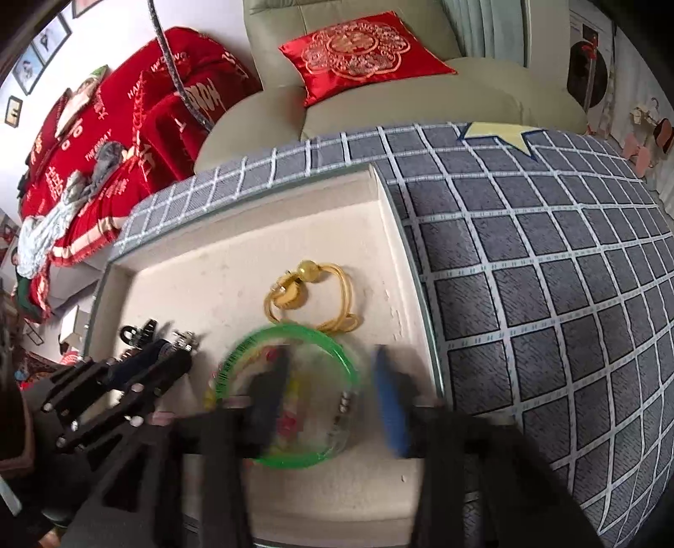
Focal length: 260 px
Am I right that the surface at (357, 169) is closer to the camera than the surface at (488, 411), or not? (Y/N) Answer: N
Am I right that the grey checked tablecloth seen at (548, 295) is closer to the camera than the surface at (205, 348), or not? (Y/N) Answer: Y
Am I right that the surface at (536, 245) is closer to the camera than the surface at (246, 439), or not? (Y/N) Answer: N
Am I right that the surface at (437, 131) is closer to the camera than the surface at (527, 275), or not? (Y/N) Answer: N
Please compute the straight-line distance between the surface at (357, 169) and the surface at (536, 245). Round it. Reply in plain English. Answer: A string stretched from the surface at (357, 169) to the surface at (536, 245) would measure 5 inches.
